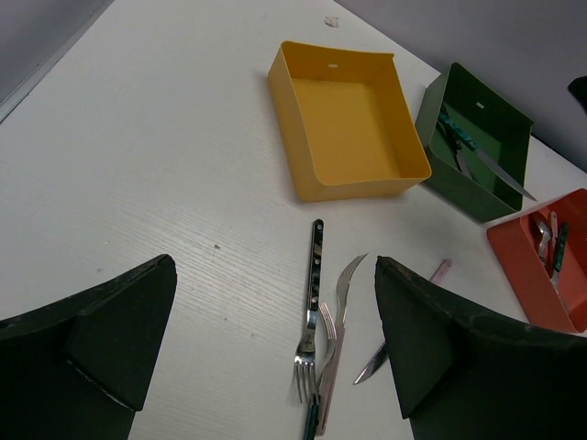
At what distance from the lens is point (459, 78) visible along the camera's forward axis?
1.954 feet

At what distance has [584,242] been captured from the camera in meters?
0.62

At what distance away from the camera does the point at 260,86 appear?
1.637ft

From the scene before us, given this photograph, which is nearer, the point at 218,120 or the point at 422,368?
the point at 422,368

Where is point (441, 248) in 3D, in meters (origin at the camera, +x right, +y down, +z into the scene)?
(0.229, 0.037, 0.529)

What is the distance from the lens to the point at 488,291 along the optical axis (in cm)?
53.7

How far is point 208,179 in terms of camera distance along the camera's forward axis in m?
0.43

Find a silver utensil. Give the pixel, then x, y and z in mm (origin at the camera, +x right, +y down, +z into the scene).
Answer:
[544,230], at (444, 12, 614)

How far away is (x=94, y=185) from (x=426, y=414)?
38.4 cm

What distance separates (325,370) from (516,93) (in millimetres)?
643

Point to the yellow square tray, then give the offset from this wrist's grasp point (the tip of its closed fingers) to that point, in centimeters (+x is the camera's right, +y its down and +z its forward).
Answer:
(348, 119), offset (9.9, -17.2, 38.8)

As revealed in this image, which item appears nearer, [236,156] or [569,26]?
[236,156]

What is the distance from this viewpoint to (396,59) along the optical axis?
2.068 feet

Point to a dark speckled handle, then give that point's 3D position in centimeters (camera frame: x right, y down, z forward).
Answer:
(315, 275), at (3.5, 6.2, 43.2)

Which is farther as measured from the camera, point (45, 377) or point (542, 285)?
point (542, 285)

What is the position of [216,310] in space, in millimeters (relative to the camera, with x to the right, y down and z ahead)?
(-74, 93, 384)

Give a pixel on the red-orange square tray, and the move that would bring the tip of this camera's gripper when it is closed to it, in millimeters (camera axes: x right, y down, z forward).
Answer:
[514, 256], offset (352, 33, 393)

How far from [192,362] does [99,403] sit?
11.36 inches

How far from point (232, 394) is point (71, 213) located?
0.809 ft

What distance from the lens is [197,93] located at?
18.05 inches

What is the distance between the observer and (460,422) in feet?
0.25
